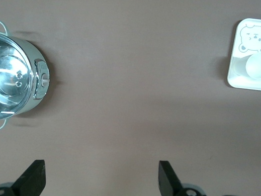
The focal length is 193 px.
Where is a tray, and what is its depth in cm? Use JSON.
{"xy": [236, 75], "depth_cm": 62.7}
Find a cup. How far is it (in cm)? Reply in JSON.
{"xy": [256, 67], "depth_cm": 54.6}
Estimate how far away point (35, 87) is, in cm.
54.7
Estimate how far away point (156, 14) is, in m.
0.622
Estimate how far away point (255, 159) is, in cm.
67.7
